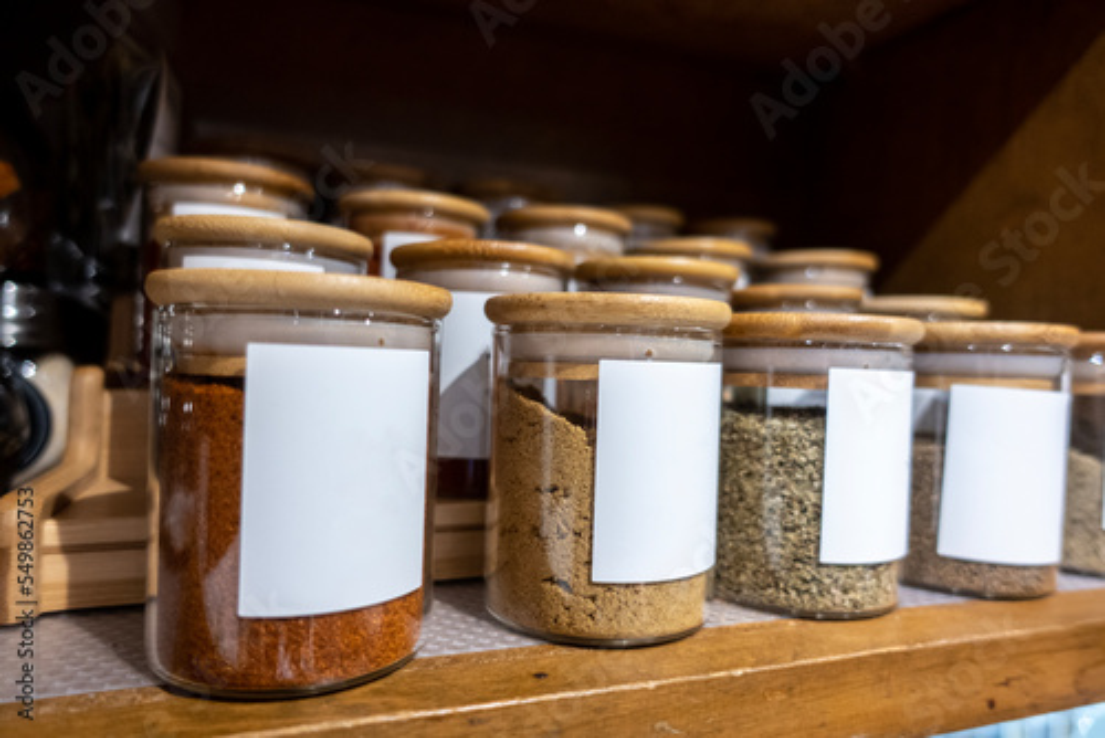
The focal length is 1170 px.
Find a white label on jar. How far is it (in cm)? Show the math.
Location: (332, 478)
Edges: (317, 613), (345, 348)
Size in pixels = √((345 − 317)² + (613 − 348)²) = 266 px
Real size ≈ 5.9 cm
Depth = focal length × real size / size in pixels = 1170 × 5.9 / 266 = 26.0 cm
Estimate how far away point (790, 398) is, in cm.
33.5
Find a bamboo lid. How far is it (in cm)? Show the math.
Location: (295, 290)
Edges: (146, 283), (451, 299)
Size in pixels = √((451 − 146)² + (299 − 283)²) = 305 px
Real size ≈ 6.7 cm
Depth = focal length × real size / size in pixels = 1170 × 6.7 / 305 = 25.7 cm
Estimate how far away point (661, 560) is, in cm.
29.9
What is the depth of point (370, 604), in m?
0.269
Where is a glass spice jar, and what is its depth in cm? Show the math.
Location: (270, 469)
Edges: (270, 694), (301, 275)
Size in pixels = √((301 − 270)² + (694 − 275)²) = 420 px
Real size ≈ 9.4 cm
Depth = focal length × real size / size in pixels = 1170 × 9.4 / 420 = 26.2 cm
